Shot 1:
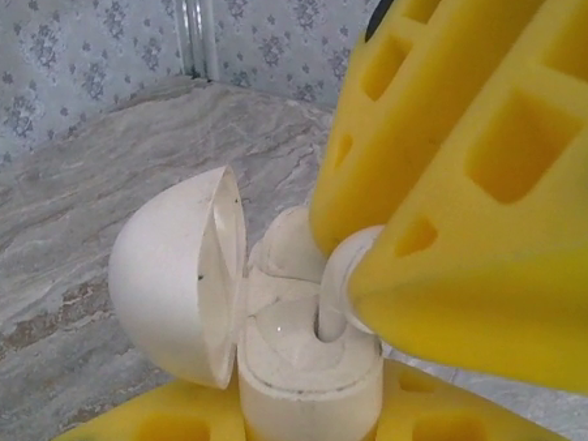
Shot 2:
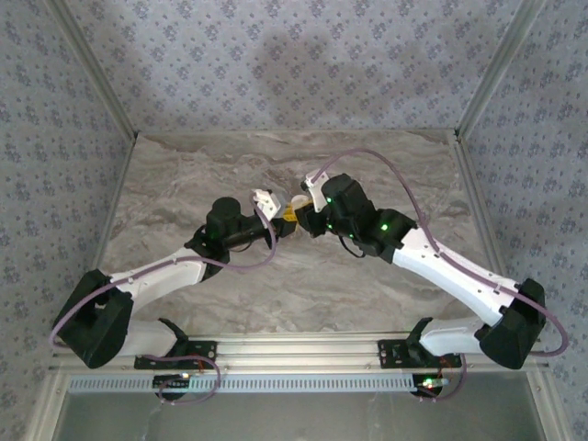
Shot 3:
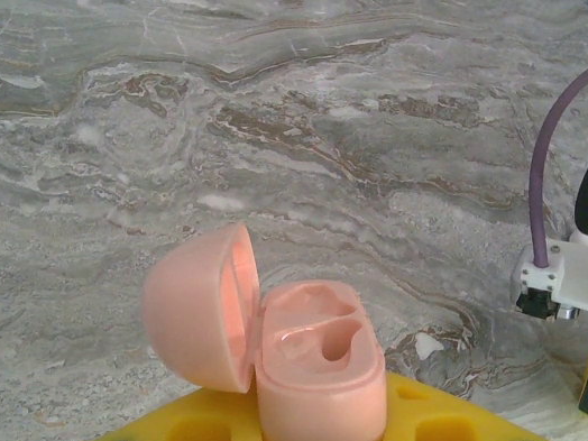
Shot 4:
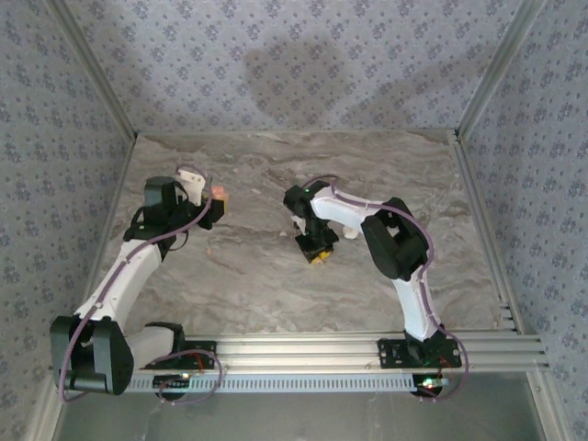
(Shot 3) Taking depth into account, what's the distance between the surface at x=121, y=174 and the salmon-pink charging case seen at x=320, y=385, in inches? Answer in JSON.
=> {"result_in": 11.7}
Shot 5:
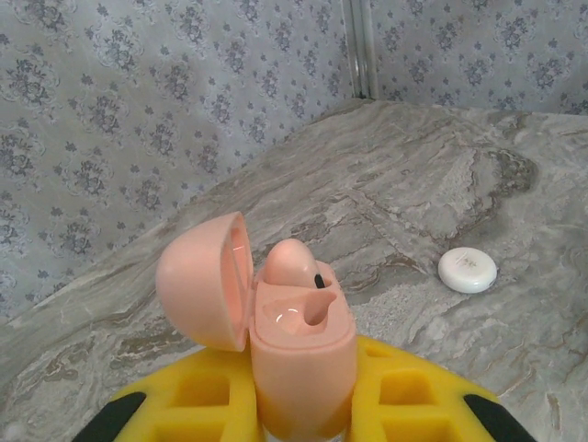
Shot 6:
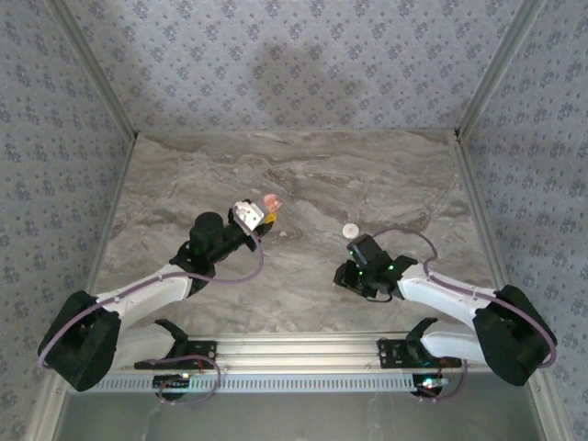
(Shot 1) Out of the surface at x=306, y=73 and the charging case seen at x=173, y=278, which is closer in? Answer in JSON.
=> {"result": "charging case seen at x=173, y=278"}
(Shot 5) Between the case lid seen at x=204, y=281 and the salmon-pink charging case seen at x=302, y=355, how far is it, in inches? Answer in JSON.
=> {"result_in": 0.8}
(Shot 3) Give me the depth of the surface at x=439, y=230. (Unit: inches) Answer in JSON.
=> {"result_in": 14.2}
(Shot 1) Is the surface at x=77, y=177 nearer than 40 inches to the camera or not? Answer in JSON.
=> {"result": true}
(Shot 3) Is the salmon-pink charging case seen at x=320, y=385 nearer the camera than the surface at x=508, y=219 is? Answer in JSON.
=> {"result": true}
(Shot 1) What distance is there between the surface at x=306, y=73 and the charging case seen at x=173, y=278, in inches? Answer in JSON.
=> {"result_in": 29.1}
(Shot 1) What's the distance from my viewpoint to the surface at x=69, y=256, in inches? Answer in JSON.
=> {"result_in": 17.7}
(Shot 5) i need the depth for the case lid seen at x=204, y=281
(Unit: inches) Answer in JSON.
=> {"result_in": 2.5}
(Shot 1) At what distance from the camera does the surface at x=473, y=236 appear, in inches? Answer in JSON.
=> {"result_in": 1.9}
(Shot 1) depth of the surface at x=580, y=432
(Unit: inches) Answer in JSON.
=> {"result_in": 12.5}
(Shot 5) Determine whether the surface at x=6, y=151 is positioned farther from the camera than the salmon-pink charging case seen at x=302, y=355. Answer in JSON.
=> {"result": true}
